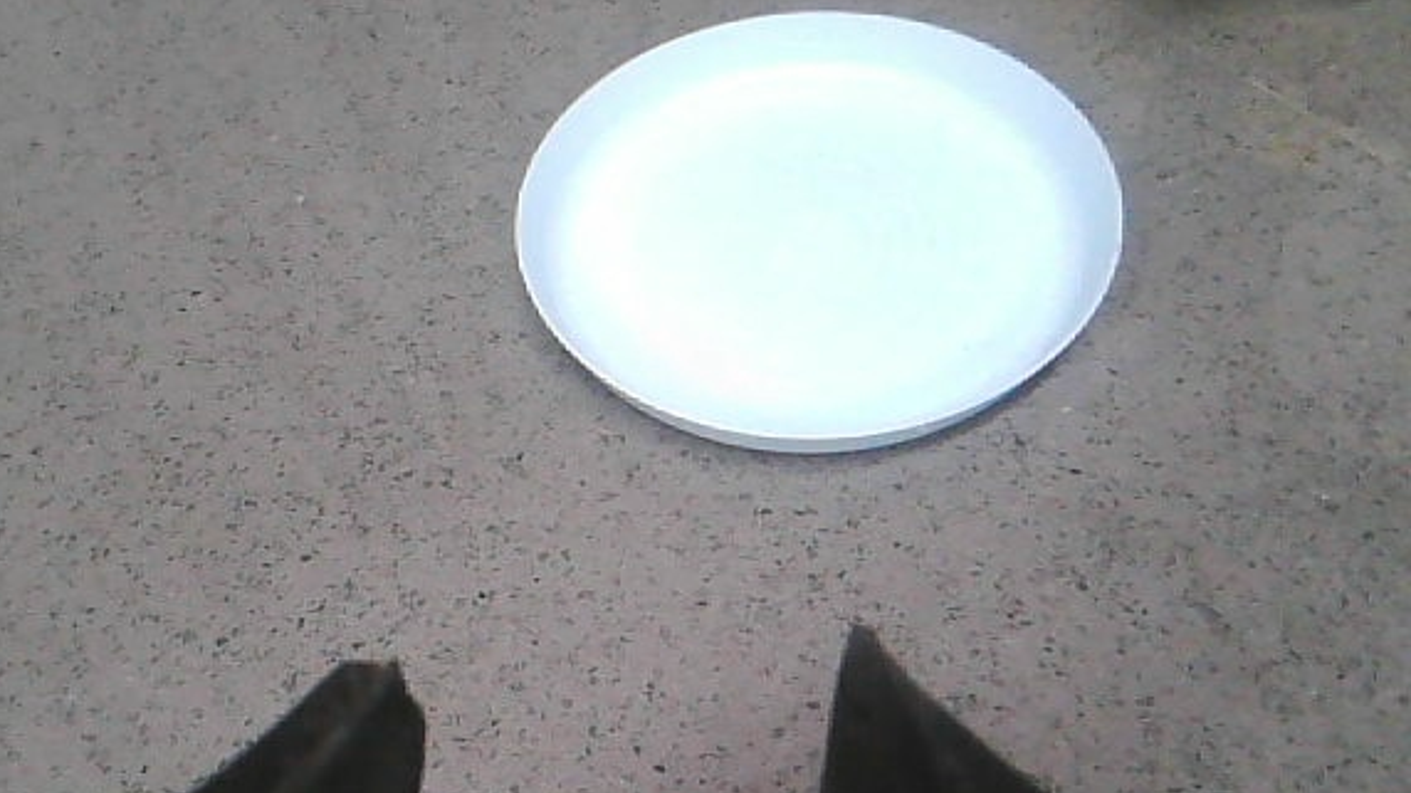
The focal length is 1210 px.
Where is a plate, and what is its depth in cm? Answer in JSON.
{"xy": [809, 230], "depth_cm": 39.2}
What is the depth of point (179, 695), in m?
0.32
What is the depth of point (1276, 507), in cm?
32.4
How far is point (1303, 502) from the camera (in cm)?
32.3
